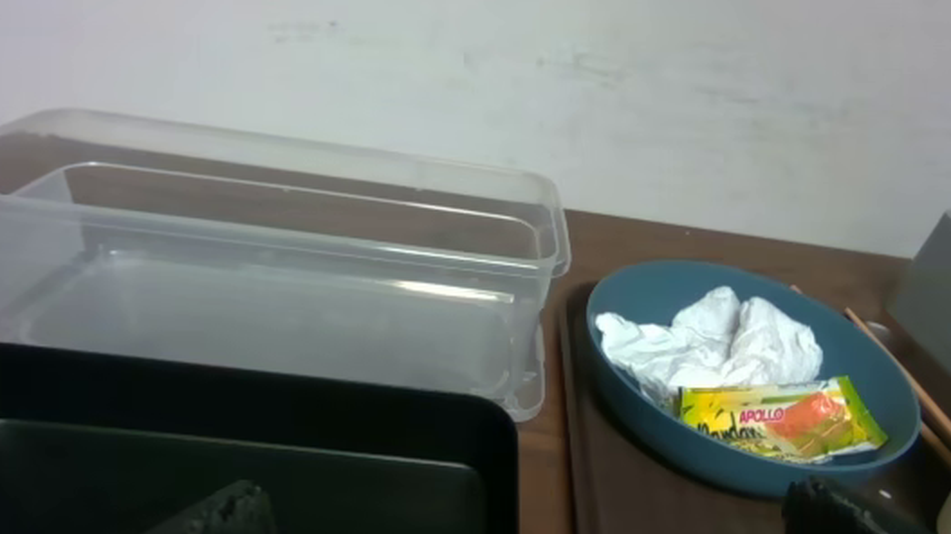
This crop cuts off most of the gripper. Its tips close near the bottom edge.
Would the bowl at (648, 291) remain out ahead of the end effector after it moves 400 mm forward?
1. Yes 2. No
2.
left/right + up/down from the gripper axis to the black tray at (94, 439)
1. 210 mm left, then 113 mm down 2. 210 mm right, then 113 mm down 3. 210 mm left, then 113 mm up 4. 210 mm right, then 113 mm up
1.
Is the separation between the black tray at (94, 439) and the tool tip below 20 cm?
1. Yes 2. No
2.
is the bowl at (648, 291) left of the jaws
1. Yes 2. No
2.
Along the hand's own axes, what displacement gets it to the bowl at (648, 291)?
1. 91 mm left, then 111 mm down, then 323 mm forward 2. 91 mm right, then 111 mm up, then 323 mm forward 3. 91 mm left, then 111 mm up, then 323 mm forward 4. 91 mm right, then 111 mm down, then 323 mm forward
4.
